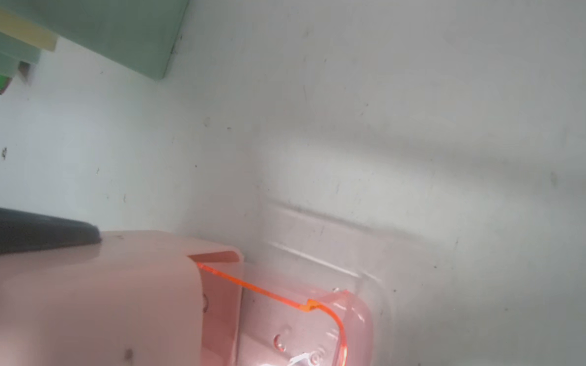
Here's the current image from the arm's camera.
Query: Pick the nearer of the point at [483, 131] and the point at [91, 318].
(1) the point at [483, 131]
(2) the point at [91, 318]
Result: 2
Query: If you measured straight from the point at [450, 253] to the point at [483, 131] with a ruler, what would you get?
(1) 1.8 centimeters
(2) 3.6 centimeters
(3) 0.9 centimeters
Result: 2
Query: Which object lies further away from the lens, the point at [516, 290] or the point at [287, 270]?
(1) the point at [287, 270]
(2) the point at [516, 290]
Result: 1
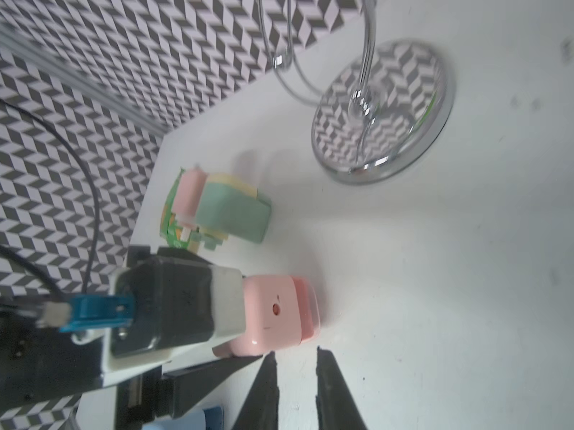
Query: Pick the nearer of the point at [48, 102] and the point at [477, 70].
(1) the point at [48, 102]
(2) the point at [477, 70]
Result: 2
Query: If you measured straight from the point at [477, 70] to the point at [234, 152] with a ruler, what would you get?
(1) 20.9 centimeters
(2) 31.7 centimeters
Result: 2
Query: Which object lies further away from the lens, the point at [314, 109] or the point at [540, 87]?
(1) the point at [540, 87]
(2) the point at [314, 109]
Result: 2
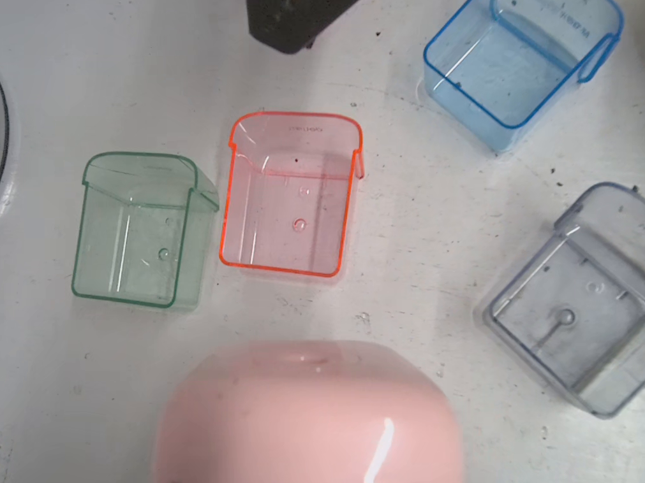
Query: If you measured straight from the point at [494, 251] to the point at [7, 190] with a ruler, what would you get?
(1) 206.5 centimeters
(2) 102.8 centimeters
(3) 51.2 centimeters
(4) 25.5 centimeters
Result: 4
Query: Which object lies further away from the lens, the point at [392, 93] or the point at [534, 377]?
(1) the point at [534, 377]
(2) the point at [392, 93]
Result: 2
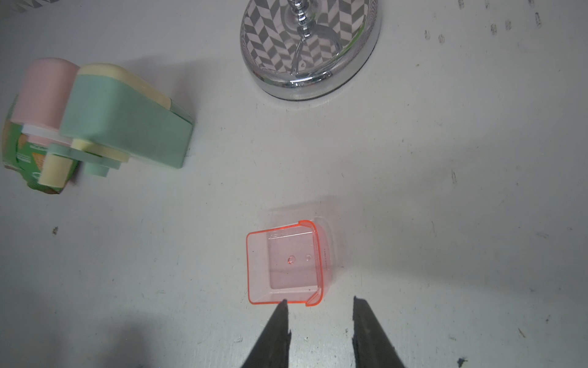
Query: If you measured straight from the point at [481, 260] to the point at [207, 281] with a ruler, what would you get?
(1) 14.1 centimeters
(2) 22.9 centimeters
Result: 2
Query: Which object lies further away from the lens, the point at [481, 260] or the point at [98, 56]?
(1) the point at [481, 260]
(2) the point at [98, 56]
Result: 2
